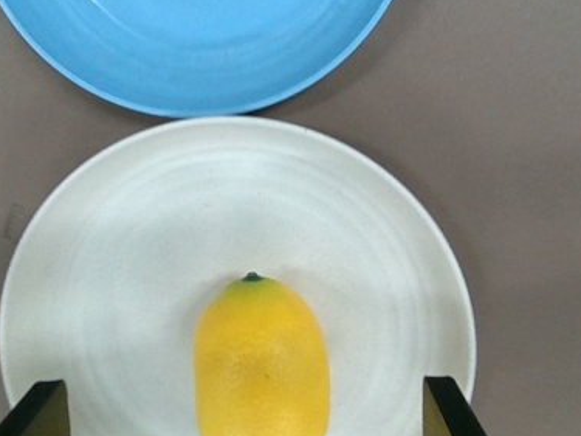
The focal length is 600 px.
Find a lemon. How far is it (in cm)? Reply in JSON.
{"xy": [259, 352], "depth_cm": 24.5}
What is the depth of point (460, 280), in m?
0.268
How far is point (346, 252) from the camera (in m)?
0.286
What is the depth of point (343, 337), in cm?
29.6
